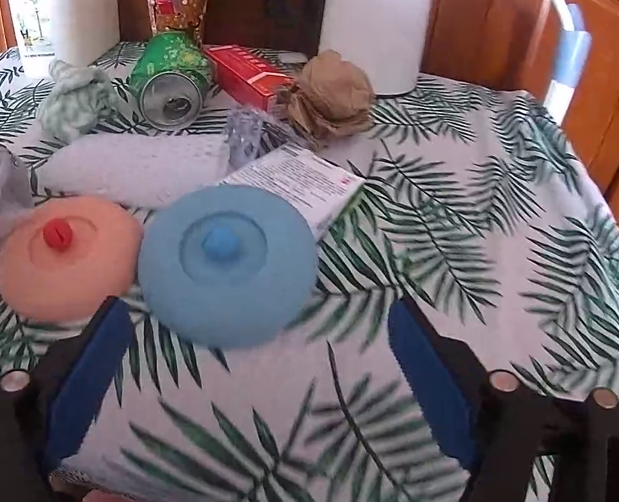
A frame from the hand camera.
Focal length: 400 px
Depth estimate for the point at column 229, row 345, please. -> Its depth is about 18.7 cm.
Depth estimate for the point at column 326, row 117, please. -> Its depth is about 29.5 cm.
Depth estimate for the point at column 310, row 289, please. -> Its depth is about 20.3 cm.
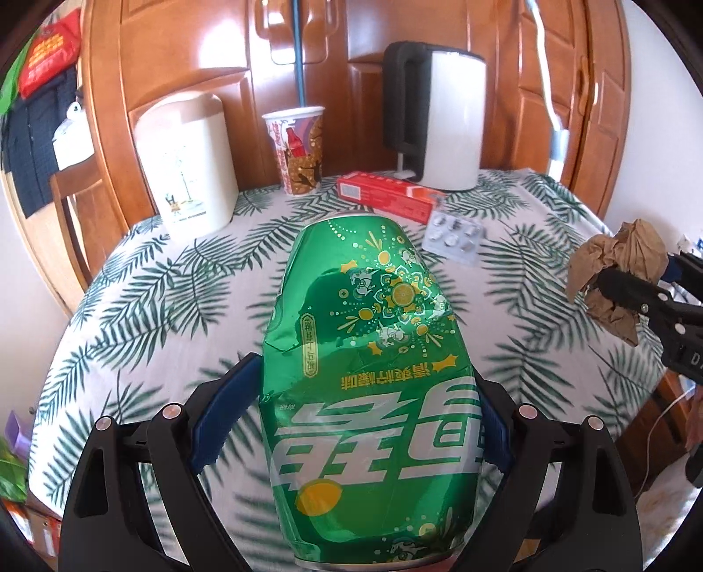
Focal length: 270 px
Depth estimate for the point at column 508, row 336, please. -> Its depth is about 18.2 cm.
Depth estimate for the point at column 193, row 484, please. -> Its depth is about 4.4 cm.
Depth estimate for the point at column 528, row 216, please. -> Its depth is about 33.0 cm.
